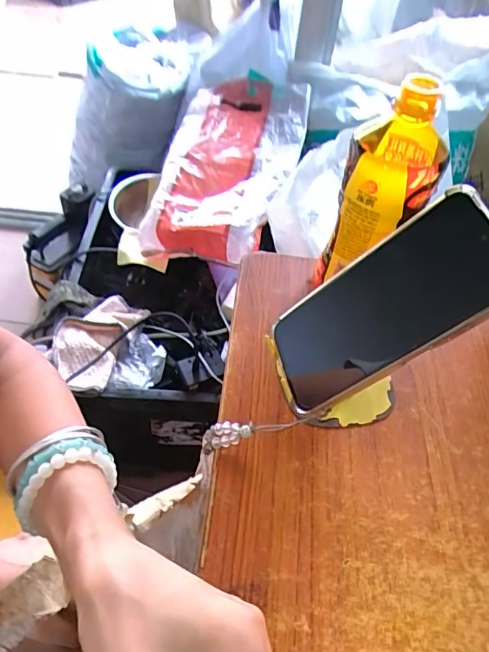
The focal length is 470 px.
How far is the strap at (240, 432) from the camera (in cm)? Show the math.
Edge pixels: (202, 452), (310, 418)
Real size ~ 8.1 cm
Size in pixels = sqrt((310 - 202)**2 + (452 - 418)**2) = 113 px
Depth = focal length * real size / size in pixels = 470 * 8.1 / 113 = 33.7 cm
